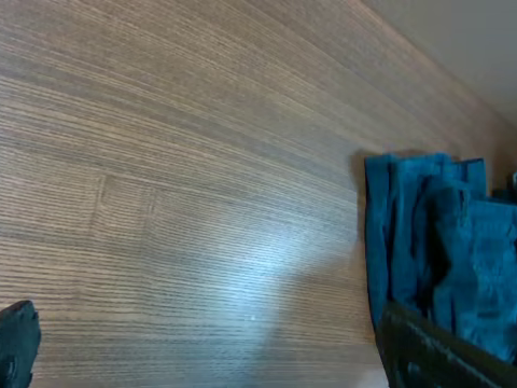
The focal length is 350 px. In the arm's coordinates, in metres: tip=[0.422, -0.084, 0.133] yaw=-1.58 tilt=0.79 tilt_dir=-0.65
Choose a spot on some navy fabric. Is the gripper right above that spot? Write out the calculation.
Navy fabric: at (443, 233)
Going straight down, the gripper lands at: (88, 275)
Offset right in the image: about 0.363 m
Offset up in the image: about 0.035 m
Image right, in the arm's axes = (cos(yaw), sin(yaw)) = (cos(-1.58), sin(-1.58)) = (-0.009, -1.000)
Image up, in the arm's axes = (-sin(yaw), cos(yaw)) = (1.000, -0.009)
Move = offset right * image right + offset up * image up = 0.363 * (-0.009, -1.000) + 0.035 * (1.000, -0.009) = (0.032, -0.363) m
Goal = tip + move = (0.422, -0.084) + (0.032, -0.363) = (0.454, -0.447) m
Length of the move = sqrt(0.032^2 + (-0.363)^2) = 0.364 m
Lined up (within 0.02 m)? 0.364 >= 0.02, so no
